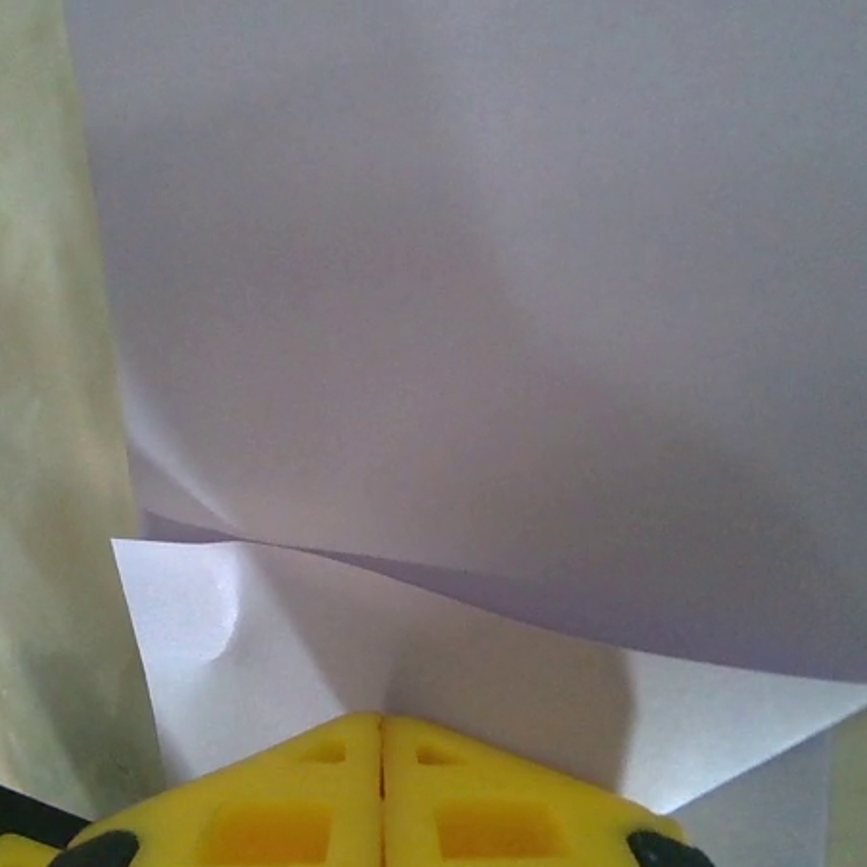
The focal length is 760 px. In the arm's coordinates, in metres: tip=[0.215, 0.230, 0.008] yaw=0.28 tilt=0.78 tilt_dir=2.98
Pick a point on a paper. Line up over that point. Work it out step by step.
Paper: pixel (522, 307)
Spot straight below the gripper: (394, 750)
Offset right in the image ~ 0.017 m
Offset up in the image ~ 0.053 m
Image right, in the arm's axes = (cos(yaw), sin(yaw)) = (cos(0.28), sin(0.28)) = (0.961, 0.276)
Image up, in the arm's axes = (-sin(yaw), cos(yaw)) = (-0.276, 0.961)
Move = offset right * image right + offset up * image up = 0.017 * (0.961, 0.276) + 0.053 * (-0.276, 0.961) = (0.002, 0.056) m
New position = tip + move = (0.215, 0.230) + (0.002, 0.056) = (0.217, 0.286) m
Distance to move = sqrt(0.002**2 + 0.056**2) = 0.056 m
Lined up already (within 0.02 m)? 0.056 >= 0.02, so no
